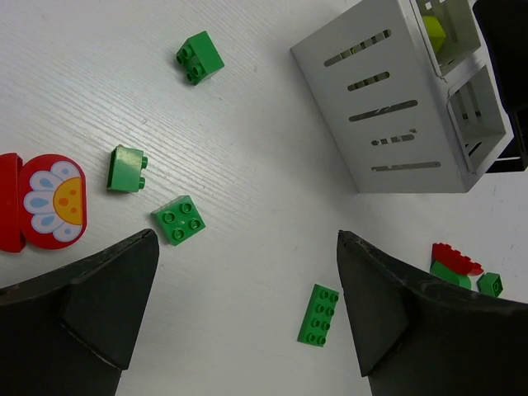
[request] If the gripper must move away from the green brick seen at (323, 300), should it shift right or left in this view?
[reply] Left
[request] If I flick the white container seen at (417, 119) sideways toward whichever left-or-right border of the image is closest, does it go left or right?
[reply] Right
